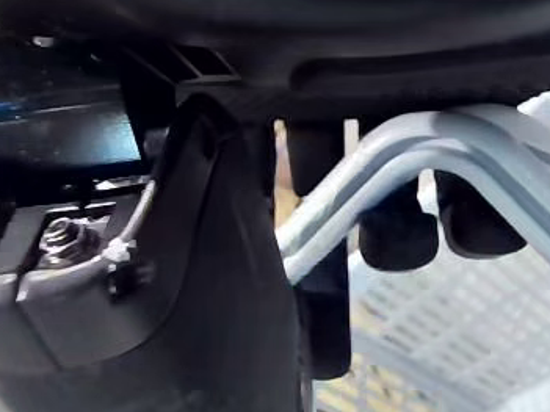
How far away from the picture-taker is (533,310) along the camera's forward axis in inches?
14.26

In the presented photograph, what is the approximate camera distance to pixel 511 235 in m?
0.117

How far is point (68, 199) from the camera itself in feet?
0.203

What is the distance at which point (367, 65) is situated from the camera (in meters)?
0.064

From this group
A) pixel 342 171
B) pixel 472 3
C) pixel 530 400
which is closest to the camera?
pixel 472 3

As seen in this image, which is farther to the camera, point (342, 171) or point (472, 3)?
point (342, 171)

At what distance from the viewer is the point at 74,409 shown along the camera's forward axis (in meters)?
0.060

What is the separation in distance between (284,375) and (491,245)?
0.069 m

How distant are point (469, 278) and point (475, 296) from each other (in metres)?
0.018

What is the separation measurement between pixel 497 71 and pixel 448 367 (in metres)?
0.360

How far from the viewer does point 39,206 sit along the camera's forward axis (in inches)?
2.44

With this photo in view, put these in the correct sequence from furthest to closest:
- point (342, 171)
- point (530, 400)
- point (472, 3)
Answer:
point (530, 400)
point (342, 171)
point (472, 3)

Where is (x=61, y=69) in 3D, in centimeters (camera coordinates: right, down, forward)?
(-2.6, -1.7, 5.9)

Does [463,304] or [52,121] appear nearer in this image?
[52,121]

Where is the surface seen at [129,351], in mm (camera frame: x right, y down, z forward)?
(-16, 16, 54)

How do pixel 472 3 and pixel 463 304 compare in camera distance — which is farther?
pixel 463 304

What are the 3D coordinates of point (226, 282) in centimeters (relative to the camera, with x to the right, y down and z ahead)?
(-0.6, 1.0, 6.4)

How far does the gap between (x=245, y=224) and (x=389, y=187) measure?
0.035 meters

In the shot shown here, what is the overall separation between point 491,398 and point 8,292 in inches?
15.93

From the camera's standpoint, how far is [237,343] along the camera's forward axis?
6.6cm

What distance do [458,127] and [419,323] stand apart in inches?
12.56

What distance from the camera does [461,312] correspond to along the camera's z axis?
14.66 inches

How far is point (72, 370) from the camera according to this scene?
2.16 inches
